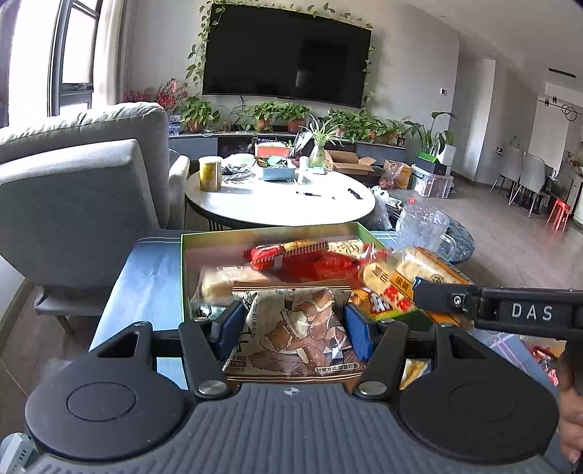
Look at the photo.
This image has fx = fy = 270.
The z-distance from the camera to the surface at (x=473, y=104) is 3.10 m.
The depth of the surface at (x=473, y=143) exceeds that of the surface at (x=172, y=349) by 3.27 m.
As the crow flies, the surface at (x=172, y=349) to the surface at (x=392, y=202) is 1.28 m.
